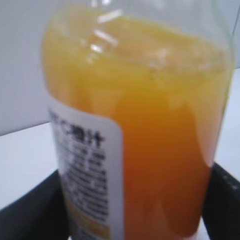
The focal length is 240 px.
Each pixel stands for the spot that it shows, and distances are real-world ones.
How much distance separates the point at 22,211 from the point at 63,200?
0.076ft

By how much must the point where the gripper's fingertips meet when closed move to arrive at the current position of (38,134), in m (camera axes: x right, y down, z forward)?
(-0.106, -0.012, 0.177)

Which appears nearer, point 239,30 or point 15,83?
point 15,83

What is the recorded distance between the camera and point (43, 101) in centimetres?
29.9

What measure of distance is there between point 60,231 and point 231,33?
1.350ft

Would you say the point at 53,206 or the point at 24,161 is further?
the point at 24,161

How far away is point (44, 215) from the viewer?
0.271ft

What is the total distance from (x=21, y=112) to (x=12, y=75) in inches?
1.85

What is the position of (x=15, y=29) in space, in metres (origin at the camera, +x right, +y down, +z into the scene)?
(-0.100, -0.088, 0.243)

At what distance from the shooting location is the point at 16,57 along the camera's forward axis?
0.845ft

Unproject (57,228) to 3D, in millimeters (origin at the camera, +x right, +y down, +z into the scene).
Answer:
(-23, 41, 96)

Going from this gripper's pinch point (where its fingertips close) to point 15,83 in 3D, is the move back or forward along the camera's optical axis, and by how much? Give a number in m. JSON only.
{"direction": "forward", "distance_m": 0.150}

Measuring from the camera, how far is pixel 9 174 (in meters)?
0.248

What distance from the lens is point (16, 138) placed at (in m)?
0.291

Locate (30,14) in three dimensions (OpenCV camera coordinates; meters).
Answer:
(-0.086, -0.102, 0.242)

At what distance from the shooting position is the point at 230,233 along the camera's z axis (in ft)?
0.281

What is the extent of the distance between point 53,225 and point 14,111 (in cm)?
22.3

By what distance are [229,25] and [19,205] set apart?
41.0 cm

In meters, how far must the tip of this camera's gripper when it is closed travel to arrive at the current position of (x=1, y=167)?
0.186

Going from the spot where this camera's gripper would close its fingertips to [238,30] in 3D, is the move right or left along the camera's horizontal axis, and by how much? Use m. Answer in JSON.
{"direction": "right", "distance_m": 0.191}

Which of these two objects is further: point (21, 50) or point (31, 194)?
point (21, 50)

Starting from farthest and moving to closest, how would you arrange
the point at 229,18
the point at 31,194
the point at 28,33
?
the point at 229,18, the point at 28,33, the point at 31,194

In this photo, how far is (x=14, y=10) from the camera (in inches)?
9.19

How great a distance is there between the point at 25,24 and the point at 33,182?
15.3 centimetres

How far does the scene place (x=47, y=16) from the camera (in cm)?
25.1

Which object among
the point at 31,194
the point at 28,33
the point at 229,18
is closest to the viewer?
the point at 31,194

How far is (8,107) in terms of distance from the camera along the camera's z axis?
28.1cm
